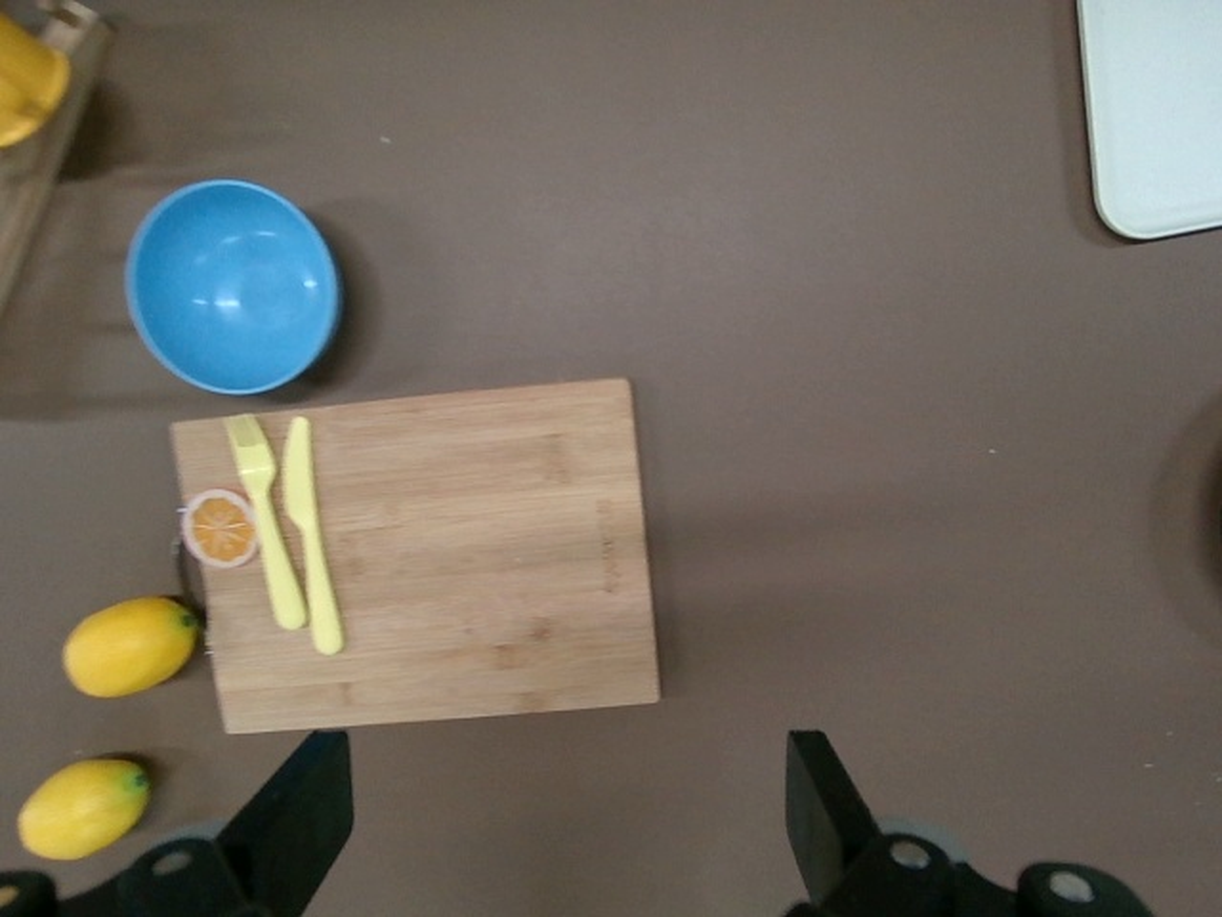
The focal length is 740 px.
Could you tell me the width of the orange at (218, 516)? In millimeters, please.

54 mm

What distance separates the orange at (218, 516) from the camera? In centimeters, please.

53.0 cm

